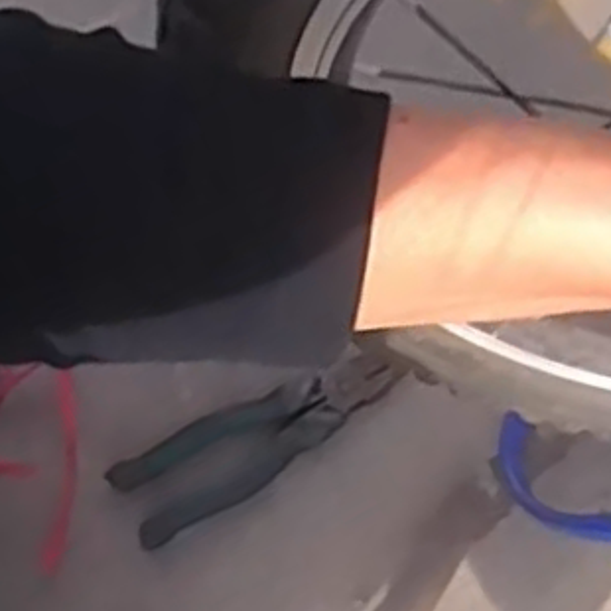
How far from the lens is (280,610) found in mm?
651

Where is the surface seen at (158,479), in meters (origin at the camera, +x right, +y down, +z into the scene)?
(-0.086, 0.104, 0.683)

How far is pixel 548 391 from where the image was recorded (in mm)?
503

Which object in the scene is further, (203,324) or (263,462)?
(263,462)

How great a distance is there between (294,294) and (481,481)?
0.409 m

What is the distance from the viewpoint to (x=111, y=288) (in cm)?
29.5

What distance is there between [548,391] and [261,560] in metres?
0.237

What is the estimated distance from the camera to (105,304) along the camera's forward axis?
0.948 feet

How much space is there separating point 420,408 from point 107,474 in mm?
189

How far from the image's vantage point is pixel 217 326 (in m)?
0.294

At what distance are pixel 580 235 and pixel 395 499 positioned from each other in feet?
1.406

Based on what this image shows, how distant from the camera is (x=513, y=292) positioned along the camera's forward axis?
0.926 ft

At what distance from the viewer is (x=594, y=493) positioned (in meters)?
0.655

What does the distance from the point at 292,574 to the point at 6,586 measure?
0.163 metres

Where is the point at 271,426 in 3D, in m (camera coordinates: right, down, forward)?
(-0.020, 0.073, 0.685)

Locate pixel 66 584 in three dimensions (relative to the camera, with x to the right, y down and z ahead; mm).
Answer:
(-137, 162, 668)

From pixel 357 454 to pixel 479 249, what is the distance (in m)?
0.424

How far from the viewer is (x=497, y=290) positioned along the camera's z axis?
0.281 metres

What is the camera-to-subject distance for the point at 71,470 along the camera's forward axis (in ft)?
2.257

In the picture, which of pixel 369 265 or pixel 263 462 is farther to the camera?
pixel 263 462
